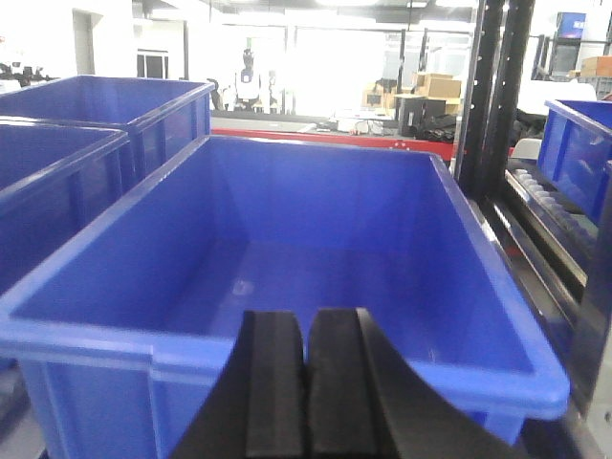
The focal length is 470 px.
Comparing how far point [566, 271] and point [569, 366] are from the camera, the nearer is point [569, 366].
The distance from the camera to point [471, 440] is 2.6 inches.
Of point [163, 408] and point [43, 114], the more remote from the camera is point [43, 114].
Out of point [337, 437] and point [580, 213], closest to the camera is point [337, 437].
